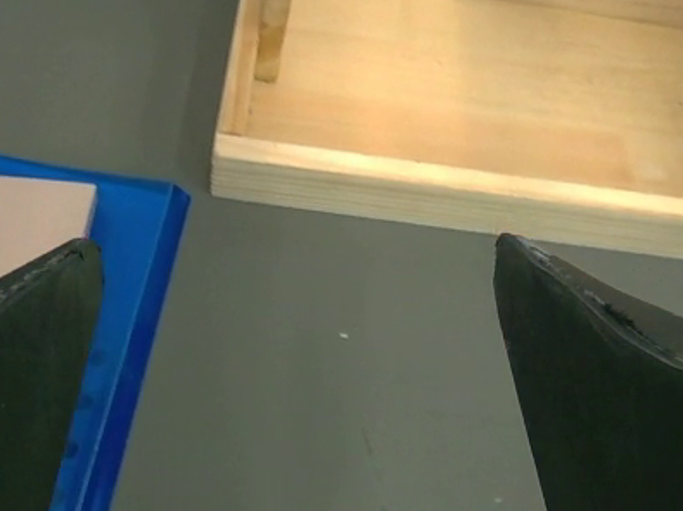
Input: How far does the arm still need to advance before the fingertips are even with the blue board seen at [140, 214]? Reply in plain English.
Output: That'd be 6.3 inches.
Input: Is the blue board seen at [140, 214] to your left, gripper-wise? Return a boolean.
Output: true
